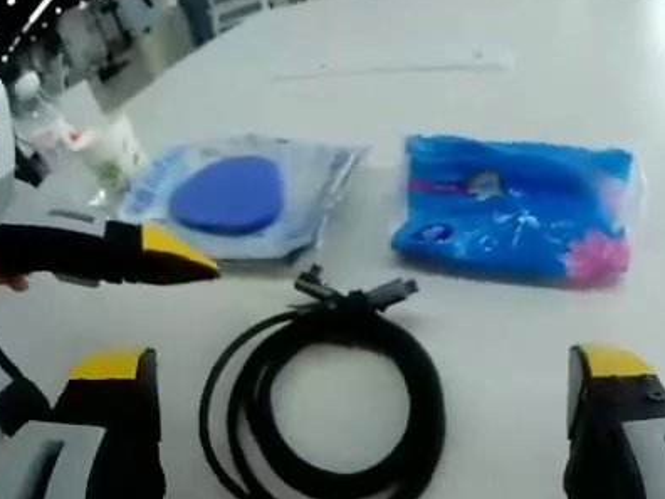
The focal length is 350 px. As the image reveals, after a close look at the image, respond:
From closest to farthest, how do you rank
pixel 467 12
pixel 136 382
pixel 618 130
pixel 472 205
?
pixel 136 382
pixel 472 205
pixel 618 130
pixel 467 12

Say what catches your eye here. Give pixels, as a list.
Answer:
- cable (326, 415)

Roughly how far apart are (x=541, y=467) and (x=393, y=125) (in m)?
0.271

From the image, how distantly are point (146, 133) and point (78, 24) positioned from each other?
5180mm

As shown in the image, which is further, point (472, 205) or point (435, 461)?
point (472, 205)

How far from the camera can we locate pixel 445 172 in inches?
7.25

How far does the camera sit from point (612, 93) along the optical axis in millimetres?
237

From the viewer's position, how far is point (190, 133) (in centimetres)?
40.0

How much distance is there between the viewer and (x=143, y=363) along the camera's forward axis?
0.093m

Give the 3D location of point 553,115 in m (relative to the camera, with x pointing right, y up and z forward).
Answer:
(0.184, 0.107, 0.240)

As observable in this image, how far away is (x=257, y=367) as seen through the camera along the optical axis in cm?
16.9

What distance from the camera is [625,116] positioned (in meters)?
0.213

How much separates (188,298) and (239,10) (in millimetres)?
2931

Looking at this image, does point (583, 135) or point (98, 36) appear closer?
point (583, 135)

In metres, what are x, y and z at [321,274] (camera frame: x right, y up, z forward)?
(-0.006, -0.015, 0.206)

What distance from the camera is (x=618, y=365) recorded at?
7.4 cm

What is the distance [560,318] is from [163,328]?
22.8 centimetres

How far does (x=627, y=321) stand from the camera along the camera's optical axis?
0.419 ft
